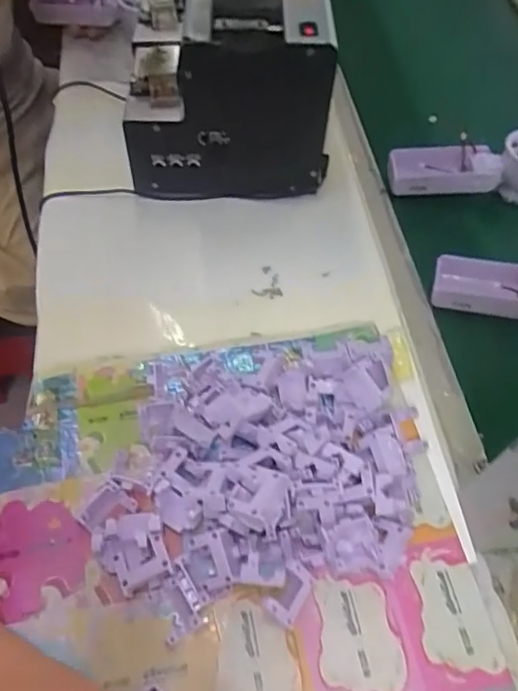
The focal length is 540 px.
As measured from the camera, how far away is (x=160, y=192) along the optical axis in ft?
1.819

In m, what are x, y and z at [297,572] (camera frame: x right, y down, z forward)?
(0.024, 0.141, 0.327)

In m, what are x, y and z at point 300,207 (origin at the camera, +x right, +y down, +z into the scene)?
(0.041, -0.138, 0.568)

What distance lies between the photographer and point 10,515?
0.368 m

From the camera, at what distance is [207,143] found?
20.08 inches

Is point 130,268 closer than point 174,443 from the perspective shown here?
No

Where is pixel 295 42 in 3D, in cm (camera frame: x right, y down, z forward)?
(2.8, -23.6, 45.0)

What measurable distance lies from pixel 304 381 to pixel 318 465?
7.7 cm

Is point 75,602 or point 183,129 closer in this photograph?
point 75,602

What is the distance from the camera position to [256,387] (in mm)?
414

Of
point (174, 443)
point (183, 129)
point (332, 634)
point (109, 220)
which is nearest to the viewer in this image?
point (332, 634)

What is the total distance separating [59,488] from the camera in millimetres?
377

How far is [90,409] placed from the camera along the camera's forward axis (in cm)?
41.3

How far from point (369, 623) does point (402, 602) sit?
0.026 meters

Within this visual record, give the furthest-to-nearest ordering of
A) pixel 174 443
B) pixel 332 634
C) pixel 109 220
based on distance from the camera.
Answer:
1. pixel 109 220
2. pixel 174 443
3. pixel 332 634

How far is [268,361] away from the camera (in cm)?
42.9

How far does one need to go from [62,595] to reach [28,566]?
0.106 ft

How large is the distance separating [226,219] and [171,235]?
0.207 ft

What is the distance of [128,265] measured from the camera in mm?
624

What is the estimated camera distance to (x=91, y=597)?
1.108 feet

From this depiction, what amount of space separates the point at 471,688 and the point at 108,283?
523mm

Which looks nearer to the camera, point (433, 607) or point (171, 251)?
point (433, 607)

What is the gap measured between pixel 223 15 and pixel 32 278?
0.460m
